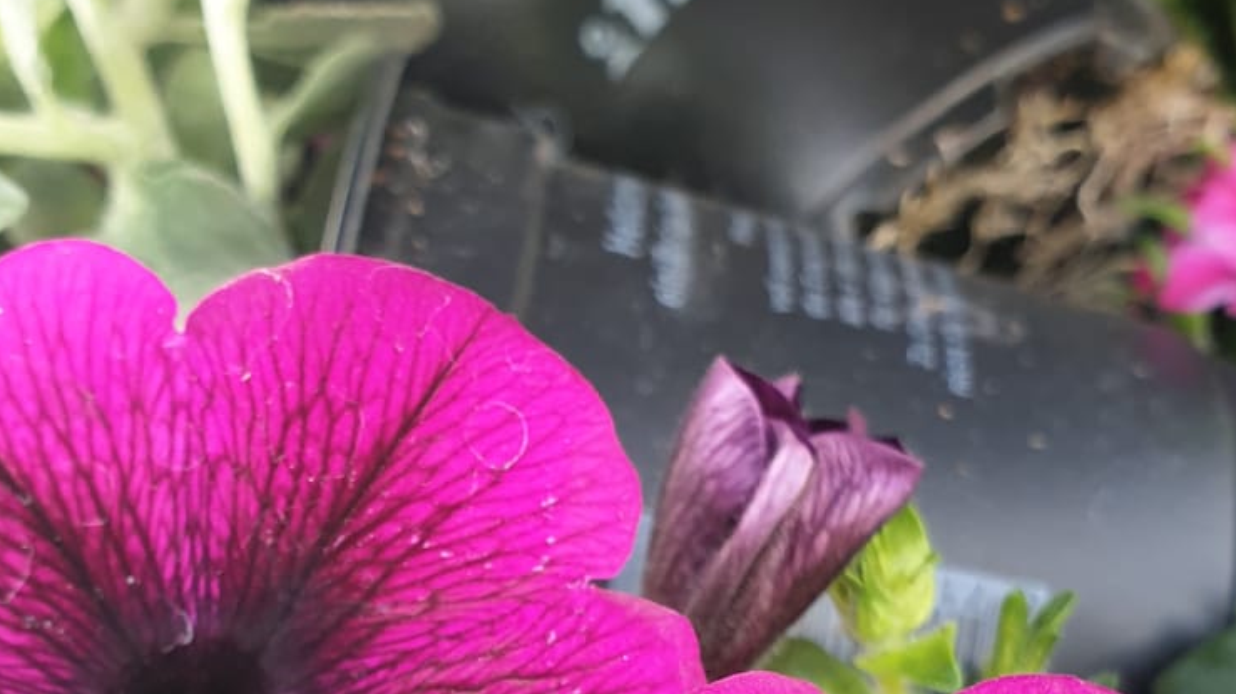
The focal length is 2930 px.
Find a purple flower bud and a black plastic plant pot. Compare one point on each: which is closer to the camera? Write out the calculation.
Purple flower bud: at (763, 512), depth ≈ 23.4 cm
Black plastic plant pot: at (873, 341), depth ≈ 31.9 cm
Compare the depths: 23.4 < 31.9
Answer: purple flower bud
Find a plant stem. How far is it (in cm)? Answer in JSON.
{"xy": [228, 20], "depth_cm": 31.8}
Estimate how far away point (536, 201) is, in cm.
31.5
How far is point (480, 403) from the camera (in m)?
0.226
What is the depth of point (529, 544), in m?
0.227
